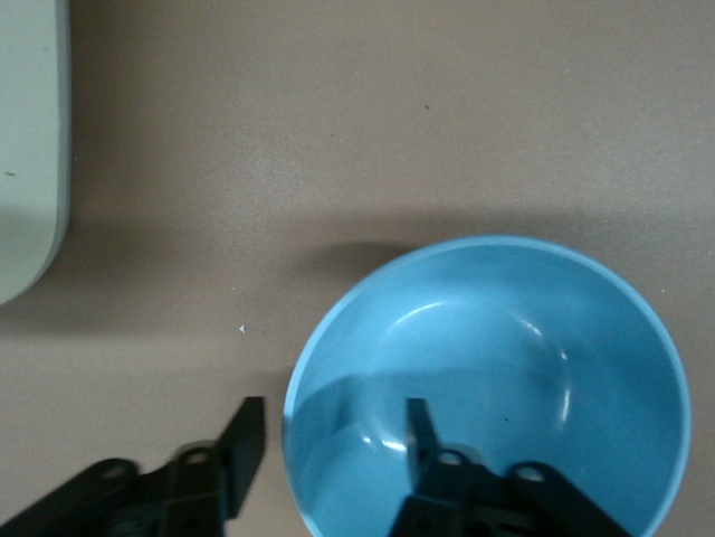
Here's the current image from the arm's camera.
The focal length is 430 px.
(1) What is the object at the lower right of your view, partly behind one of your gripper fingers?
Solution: It is a blue bowl.
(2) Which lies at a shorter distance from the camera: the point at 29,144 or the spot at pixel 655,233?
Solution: the point at 29,144
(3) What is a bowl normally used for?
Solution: A bowl is normally used for holding food or liquids.
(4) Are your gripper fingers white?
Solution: No, your gripper fingers are black.
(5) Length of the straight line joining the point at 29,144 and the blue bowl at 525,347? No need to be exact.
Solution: around 8 inches
